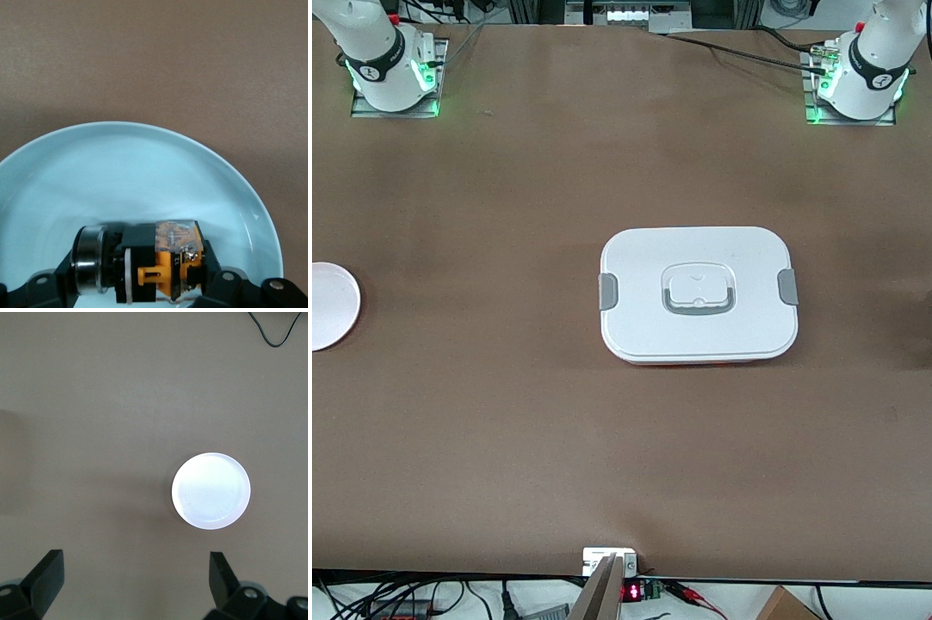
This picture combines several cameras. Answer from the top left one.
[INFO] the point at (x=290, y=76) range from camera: 14.2 cm
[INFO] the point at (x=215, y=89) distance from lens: 14.4 cm
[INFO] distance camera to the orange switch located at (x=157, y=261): 12.0 cm
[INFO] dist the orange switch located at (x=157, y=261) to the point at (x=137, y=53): 11.2 cm
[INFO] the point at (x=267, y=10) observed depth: 13.7 cm
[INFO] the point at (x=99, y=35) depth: 14.1 cm
